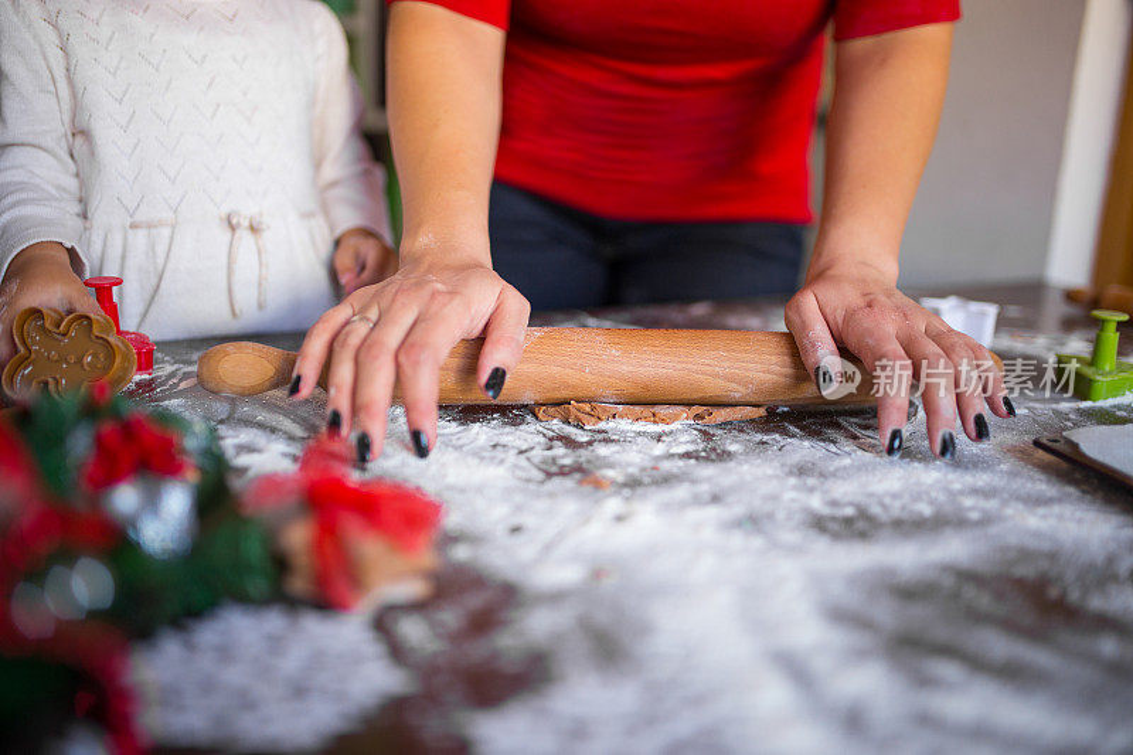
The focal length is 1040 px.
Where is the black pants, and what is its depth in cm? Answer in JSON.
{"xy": [633, 255], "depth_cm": 80.5}
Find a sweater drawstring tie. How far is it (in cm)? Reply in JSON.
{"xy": [234, 257], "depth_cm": 71.2}
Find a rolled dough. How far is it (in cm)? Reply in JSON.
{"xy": [645, 412], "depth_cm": 53.7}
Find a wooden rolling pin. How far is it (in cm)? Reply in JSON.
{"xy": [582, 367], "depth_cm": 52.7}
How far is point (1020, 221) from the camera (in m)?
1.119
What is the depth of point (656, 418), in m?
0.534
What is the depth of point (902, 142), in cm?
62.1
